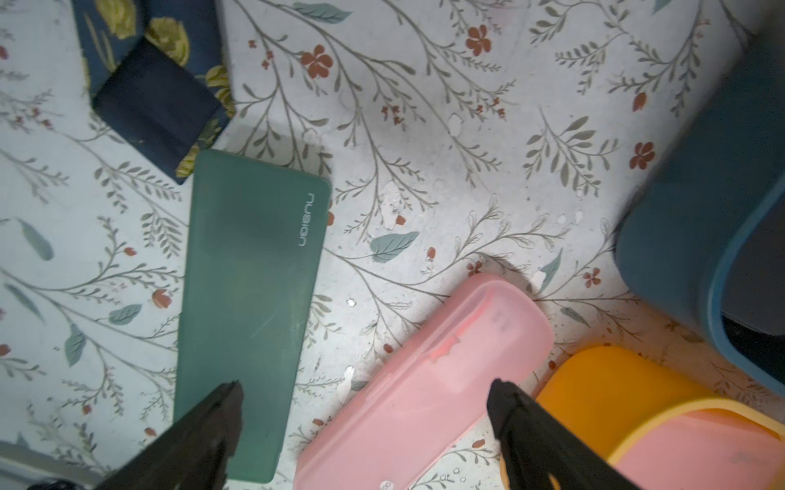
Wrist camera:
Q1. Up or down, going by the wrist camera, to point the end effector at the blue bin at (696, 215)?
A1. Go up.

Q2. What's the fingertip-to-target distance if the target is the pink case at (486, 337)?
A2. Around 4.5 in, I'd say.

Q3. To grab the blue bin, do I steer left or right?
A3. Right, no doubt.

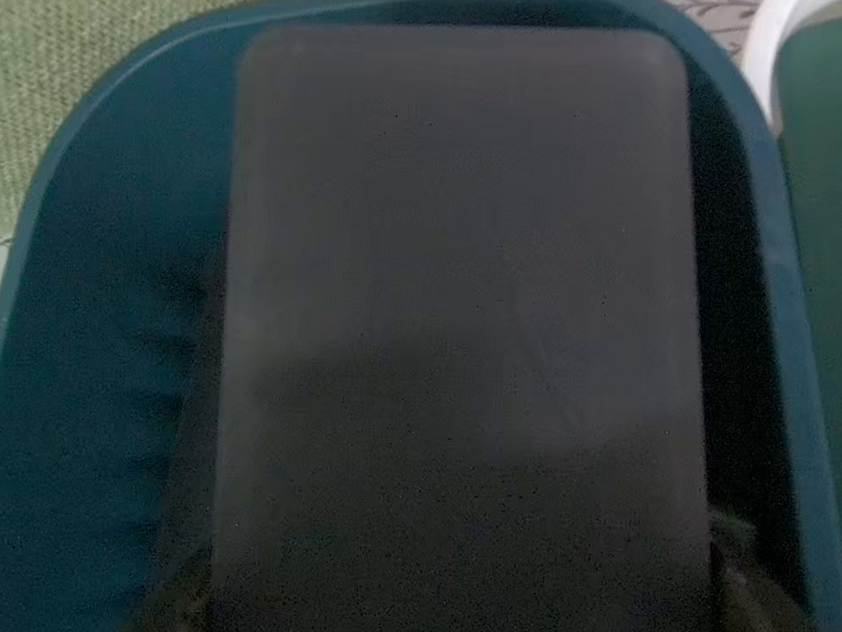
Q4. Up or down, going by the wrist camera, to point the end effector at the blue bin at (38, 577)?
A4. Go down.

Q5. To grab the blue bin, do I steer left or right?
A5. Left, no doubt.

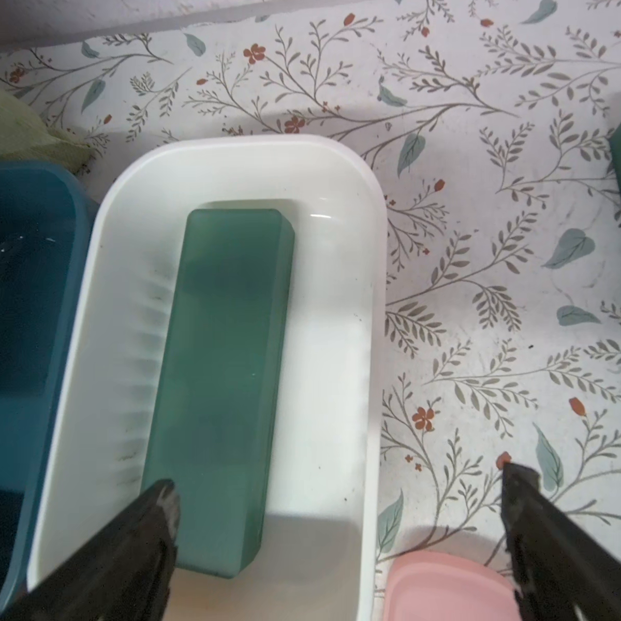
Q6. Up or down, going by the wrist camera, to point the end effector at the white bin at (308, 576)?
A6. Go down.

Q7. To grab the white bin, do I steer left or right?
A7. Left, no doubt.

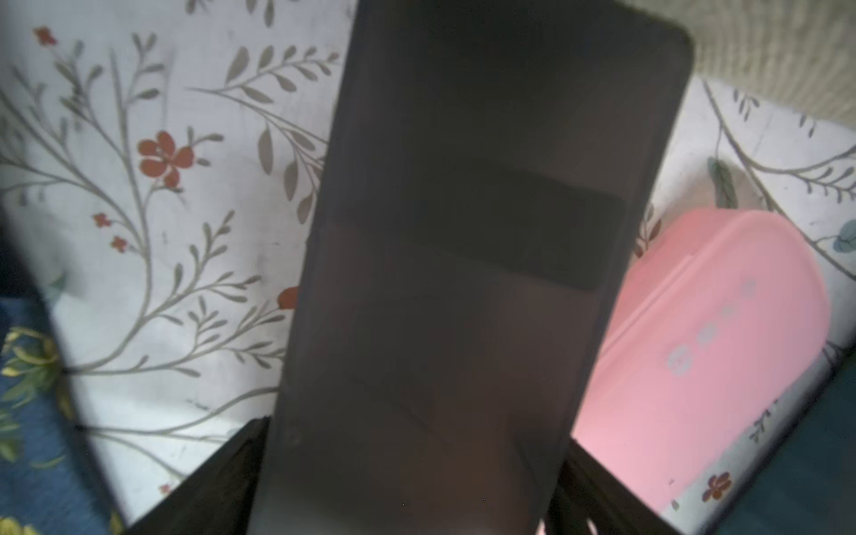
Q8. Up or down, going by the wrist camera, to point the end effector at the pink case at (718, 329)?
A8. Go up.

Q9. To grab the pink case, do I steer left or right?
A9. Right, no doubt.

